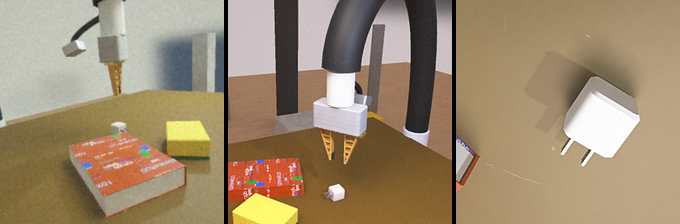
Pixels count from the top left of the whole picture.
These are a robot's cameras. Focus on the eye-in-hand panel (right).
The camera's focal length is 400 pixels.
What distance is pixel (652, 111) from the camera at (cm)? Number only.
22.1
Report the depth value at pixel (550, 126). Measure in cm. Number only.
22.9
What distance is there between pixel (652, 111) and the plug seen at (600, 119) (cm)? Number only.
4.0
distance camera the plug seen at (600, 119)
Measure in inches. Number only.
7.7
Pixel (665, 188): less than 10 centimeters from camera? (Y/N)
N
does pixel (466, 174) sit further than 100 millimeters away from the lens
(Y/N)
Y
